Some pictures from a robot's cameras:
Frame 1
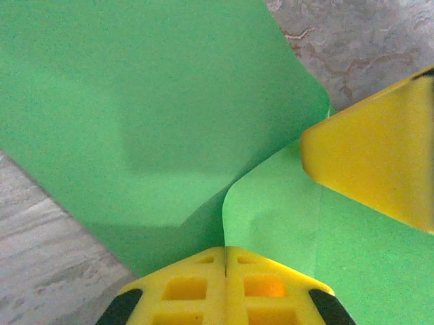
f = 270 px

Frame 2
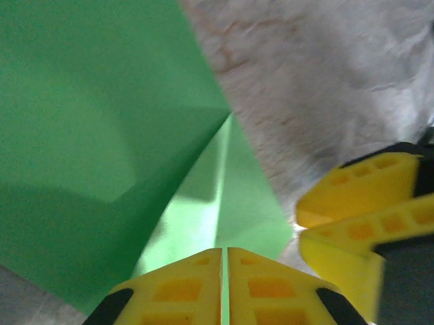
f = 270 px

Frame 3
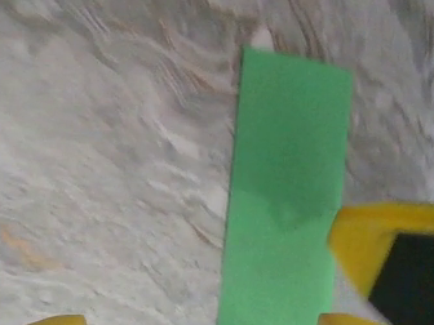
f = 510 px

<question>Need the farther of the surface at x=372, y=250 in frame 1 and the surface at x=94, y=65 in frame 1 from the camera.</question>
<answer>The surface at x=372, y=250 in frame 1</answer>
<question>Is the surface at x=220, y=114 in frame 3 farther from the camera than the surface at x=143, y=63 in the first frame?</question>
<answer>Yep</answer>
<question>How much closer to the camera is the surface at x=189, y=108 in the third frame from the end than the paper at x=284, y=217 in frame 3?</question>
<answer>22.3 cm</answer>
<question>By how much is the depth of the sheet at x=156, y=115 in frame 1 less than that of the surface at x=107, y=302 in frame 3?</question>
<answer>14.8 cm</answer>
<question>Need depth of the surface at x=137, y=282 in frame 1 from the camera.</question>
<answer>About 6.7 cm</answer>
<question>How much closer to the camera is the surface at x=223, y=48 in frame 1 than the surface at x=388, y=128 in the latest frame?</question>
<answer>29.0 cm</answer>
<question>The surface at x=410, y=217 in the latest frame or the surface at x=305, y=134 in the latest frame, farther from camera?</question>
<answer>The surface at x=305, y=134 in the latest frame</answer>
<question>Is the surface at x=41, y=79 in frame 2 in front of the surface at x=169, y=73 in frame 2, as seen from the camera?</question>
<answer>Yep</answer>
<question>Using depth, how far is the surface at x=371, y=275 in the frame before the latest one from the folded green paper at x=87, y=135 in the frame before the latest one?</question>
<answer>About 11.0 cm</answer>
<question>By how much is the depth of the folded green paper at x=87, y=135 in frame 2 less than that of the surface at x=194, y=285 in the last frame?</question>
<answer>18.0 cm</answer>
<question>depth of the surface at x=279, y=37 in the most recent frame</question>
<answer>About 29.5 cm</answer>
